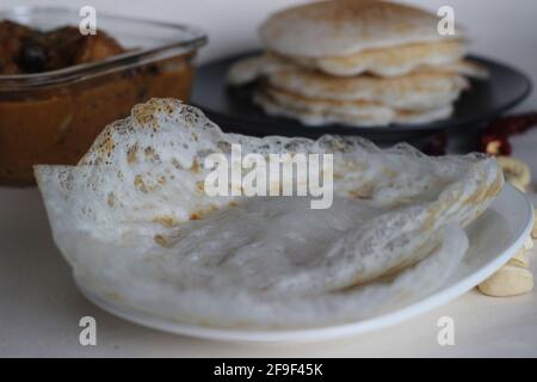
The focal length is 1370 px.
Q: What does the folded pancake near (258, 239) measure lengthwise, in centimeters? Use a full sentence.
A: Along its longest axis, the folded pancake near (258, 239) measures 17.8 centimeters.
Q: What does the white ceramic plate near (471, 271) measure lengthwise, in centimeters? Use a full sentence.
A: Along its longest axis, the white ceramic plate near (471, 271) measures 19.3 centimeters.
Q: What does the black plate near (263, 124) measure lengthwise, in centimeters? Use a full sentence.
A: Along its longest axis, the black plate near (263, 124) measures 22.1 centimeters.
Q: Guess how far the cashew nut near (507, 282) is from the lens. Give it in centimeters. Use a full sentence.
A: By my estimate, the cashew nut near (507, 282) is 62.0 centimeters from the camera.
